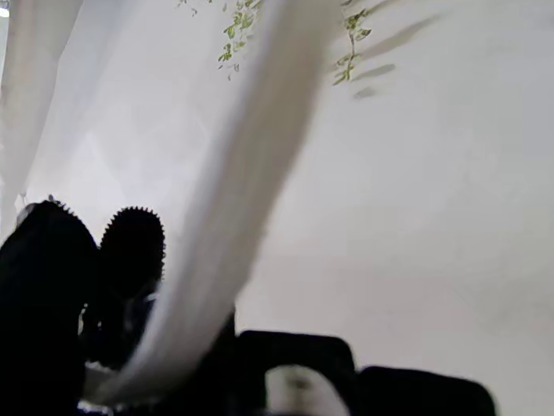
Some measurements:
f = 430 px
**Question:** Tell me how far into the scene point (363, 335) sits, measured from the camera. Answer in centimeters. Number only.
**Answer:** 33.4

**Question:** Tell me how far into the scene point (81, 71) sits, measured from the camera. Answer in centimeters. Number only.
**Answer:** 68.7

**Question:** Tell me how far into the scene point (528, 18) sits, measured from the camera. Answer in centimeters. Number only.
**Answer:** 32.2

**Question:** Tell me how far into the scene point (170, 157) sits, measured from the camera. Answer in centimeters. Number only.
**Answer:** 50.7

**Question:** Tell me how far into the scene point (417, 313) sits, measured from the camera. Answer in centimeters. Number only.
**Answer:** 31.8

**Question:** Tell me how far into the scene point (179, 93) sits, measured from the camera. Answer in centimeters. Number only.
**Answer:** 52.3

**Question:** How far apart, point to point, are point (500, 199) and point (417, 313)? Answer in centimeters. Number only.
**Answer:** 8.8

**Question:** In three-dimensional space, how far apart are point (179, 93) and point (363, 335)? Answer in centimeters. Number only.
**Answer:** 35.3

